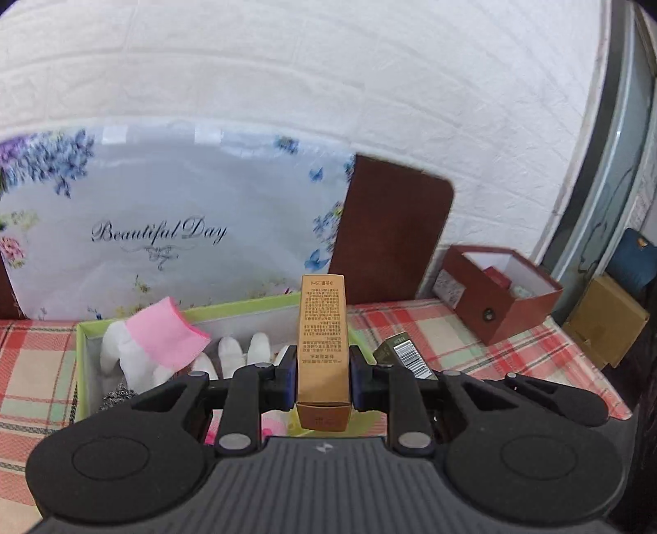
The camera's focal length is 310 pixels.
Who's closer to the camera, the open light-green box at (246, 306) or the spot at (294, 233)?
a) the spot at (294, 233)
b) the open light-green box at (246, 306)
b) the open light-green box at (246, 306)
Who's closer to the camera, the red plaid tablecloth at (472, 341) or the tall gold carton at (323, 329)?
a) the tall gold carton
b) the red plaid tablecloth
a) the tall gold carton
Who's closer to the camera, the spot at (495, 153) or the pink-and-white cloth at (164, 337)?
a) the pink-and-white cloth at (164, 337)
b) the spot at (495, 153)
a) the pink-and-white cloth at (164, 337)
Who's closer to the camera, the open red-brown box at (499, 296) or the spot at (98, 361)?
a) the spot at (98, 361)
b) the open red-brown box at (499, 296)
a) the spot at (98, 361)
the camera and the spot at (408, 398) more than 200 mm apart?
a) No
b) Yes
a) No
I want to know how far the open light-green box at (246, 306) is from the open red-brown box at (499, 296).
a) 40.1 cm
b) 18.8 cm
a) 40.1 cm
